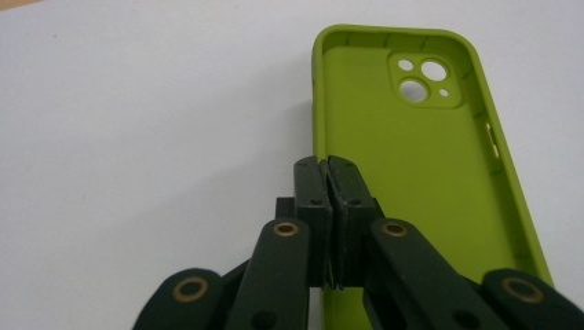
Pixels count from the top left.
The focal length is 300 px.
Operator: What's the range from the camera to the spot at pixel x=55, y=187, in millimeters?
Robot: 147
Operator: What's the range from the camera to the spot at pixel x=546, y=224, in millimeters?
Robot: 133
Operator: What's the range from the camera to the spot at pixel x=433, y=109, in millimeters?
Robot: 124
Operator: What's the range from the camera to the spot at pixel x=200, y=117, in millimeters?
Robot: 165
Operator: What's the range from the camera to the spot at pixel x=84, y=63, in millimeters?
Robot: 186
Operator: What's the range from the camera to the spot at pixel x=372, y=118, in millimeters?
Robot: 121
